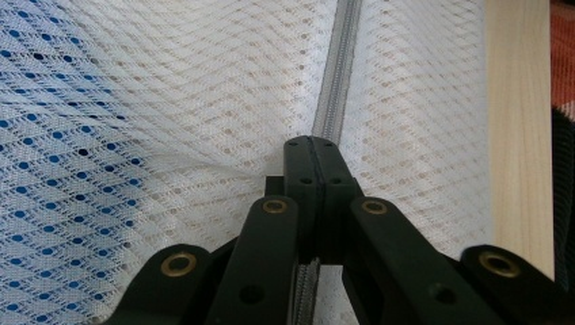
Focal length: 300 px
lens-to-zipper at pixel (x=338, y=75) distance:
4.5 inches.
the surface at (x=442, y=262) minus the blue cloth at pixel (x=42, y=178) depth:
-1.3 inches.
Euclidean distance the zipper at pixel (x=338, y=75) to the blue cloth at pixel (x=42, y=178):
4.1 inches.
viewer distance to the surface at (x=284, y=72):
4.4 inches.
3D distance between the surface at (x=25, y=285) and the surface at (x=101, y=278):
0.7 inches.
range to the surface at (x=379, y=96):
4.4 inches.
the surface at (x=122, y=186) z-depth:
3.8 inches.
